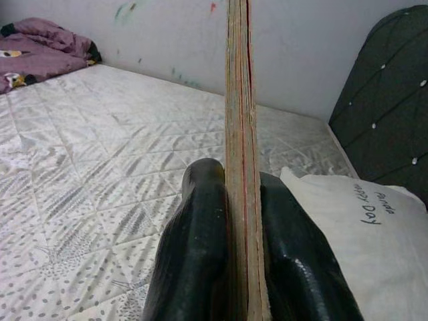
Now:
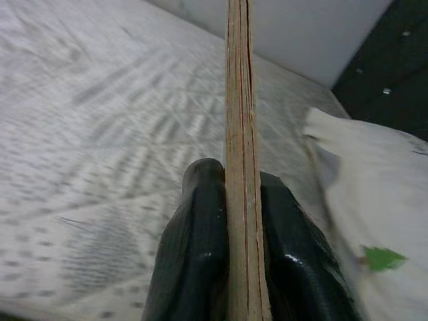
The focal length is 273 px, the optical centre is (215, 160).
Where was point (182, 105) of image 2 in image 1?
[153, 190]
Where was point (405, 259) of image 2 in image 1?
out of view
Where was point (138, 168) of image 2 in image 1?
[95, 276]
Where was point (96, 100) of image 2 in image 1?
[70, 208]
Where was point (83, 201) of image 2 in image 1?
out of view
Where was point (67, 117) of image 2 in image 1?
[41, 234]
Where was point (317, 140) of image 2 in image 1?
hidden
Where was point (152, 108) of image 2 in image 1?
[123, 202]
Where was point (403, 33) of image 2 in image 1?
[380, 65]
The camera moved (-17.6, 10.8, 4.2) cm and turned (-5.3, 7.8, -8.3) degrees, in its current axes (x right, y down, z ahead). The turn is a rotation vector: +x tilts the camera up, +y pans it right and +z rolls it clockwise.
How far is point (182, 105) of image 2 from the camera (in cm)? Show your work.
In image 1: (153, 190)
Lens distortion: small
Without the rotation = (153, 190) rotated by (5.3, -7.8, 8.3) degrees = (111, 153)
Shift in x = 111 - 182 = -71 px
Pixels from centre = 111 - 215 = -104 px
Depth = (focal length * move right - pixels from centre * move ahead) / shift = (273 * (-17.6) - (-104) * 4.2) / (-71) = (-4804.8 - (-436.8)) / (-71) = -4368 / (-71) = 61.5 cm
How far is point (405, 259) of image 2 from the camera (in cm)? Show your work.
In image 1: out of view, so can't triangulate
Depth ~ 32.1 cm
